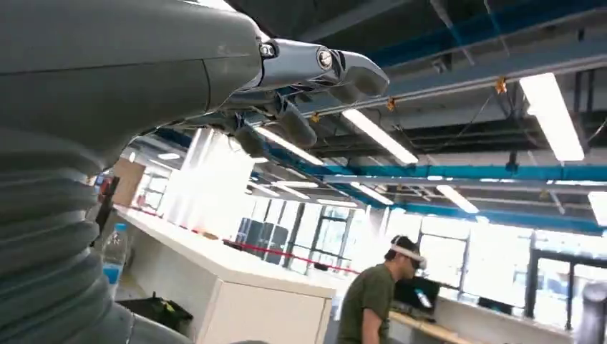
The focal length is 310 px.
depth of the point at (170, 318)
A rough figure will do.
75 cm
